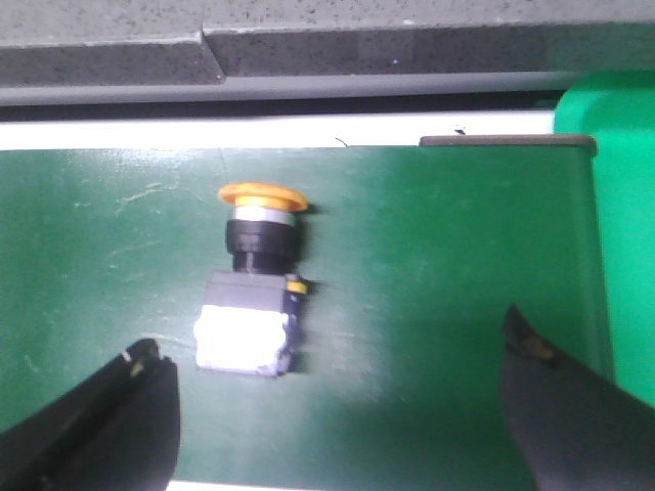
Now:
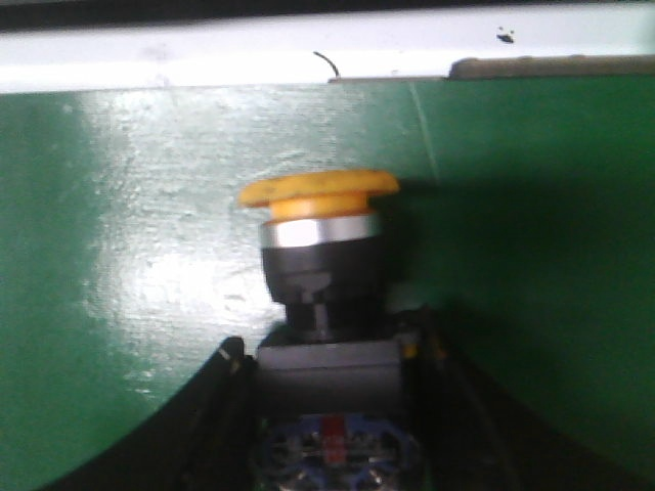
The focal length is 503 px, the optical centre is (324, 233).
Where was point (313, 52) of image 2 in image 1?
[337, 130]
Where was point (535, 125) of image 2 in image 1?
[467, 172]
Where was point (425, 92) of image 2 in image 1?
[403, 153]
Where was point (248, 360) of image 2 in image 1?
on the gripper
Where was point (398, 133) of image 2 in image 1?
[387, 175]
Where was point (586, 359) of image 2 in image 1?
[502, 309]
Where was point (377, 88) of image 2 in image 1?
[375, 150]
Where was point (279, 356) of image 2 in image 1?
moved
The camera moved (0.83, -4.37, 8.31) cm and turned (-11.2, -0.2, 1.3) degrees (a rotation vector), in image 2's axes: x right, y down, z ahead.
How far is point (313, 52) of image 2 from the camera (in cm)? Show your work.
Match in image 1: (337, 130)
Lens distortion: small
Without the rotation = (337, 130) rotated by (11.2, 0.2, -1.3) degrees = (336, 22)
Parallax in y = 22 − 52 = -30 px
Pixels from centre = 22 − 233 = -211 px
Depth = (focal length × move down − pixels from centre × move ahead) ÷ parallax = (503 × (-4.37) − (-211) × 8.31) ÷ (-30) = (-2198.11 − (-1753.41)) ÷ (-30) = -444.7 ÷ (-30) = 14.8 cm
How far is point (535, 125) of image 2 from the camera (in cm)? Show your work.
Match in image 1: (467, 172)
Lens distortion: small
Without the rotation = (467, 172) rotated by (11.2, 0.2, -1.3) degrees = (473, 65)
Parallax in x = 473 − 535 = -62 px
Pixels from centre = 473 − 324 = 149 px
Depth = (focal length × move right − pixels from centre × move ahead) ÷ parallax = (503 × 0.83 − 149 × 8.31) ÷ (-62) = (417.49 − 1238.19) ÷ (-62) = -820.7 ÷ (-62) = 13.2 cm
